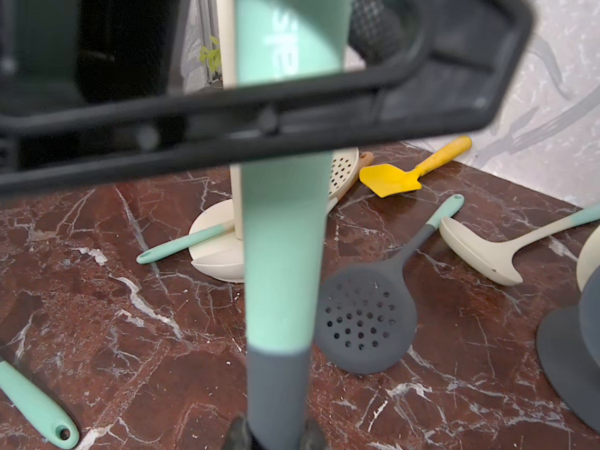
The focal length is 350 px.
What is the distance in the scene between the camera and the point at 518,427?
0.323 metres

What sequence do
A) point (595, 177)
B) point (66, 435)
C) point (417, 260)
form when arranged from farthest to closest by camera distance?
1. point (595, 177)
2. point (417, 260)
3. point (66, 435)

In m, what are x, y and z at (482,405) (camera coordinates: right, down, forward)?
(0.165, 0.153, 0.334)

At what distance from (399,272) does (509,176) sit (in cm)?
34.9

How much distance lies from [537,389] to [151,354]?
0.369 m

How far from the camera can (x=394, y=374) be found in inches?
13.62

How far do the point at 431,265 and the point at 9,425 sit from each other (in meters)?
0.457

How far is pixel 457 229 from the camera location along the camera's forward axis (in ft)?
1.499

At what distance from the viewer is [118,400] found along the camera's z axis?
0.309 metres

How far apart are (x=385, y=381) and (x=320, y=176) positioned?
31.9 cm

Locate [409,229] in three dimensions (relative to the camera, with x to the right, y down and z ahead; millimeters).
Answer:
(144, 6, 485)

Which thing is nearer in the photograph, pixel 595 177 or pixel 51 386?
pixel 51 386

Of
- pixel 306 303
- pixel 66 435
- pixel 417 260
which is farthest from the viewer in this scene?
pixel 417 260

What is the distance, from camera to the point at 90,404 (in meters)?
0.304

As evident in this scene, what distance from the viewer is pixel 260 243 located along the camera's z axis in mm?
69

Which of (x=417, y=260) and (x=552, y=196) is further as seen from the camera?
(x=552, y=196)

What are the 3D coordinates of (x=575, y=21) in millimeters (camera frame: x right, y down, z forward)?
(335, -233, 470)

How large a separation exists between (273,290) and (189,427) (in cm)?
28.7

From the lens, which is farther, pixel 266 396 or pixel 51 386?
pixel 51 386

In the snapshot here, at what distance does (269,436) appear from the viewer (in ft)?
0.266

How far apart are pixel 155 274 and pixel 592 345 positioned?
15.82 inches

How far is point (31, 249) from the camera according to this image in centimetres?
41.9

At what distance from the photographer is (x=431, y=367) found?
355 mm
